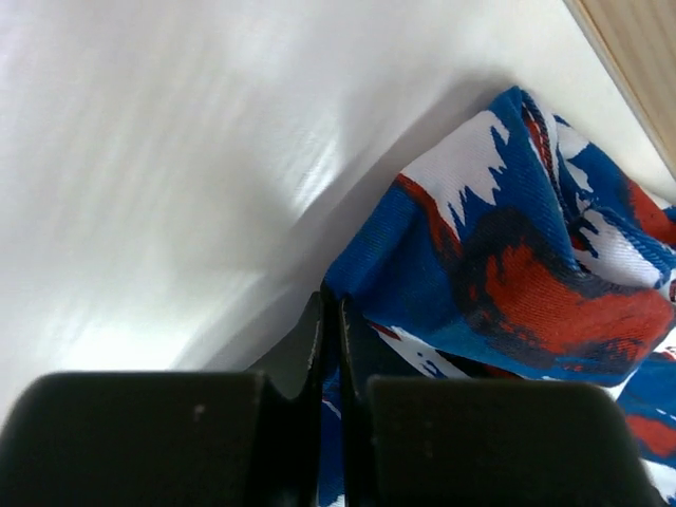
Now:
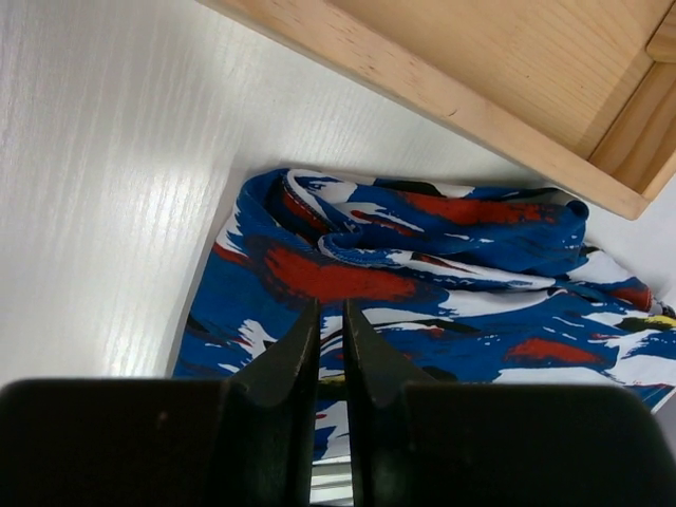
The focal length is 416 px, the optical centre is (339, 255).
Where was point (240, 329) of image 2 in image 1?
moved
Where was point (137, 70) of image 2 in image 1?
out of view
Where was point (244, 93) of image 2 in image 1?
out of view
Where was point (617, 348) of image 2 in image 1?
out of view
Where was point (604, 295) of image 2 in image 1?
out of view
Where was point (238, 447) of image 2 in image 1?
on the gripper
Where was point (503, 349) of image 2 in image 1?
hidden
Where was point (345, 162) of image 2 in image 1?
hidden
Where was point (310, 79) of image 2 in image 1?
out of view
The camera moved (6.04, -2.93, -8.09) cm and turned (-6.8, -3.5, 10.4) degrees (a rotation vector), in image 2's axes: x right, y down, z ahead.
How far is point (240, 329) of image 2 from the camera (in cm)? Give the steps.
Same point in image 1: it moved, so can't triangulate
Estimated depth ≈ 21.9 cm
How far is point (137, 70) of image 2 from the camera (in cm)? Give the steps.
Same point in image 1: out of view, so can't triangulate
Estimated depth ≈ 16.9 cm
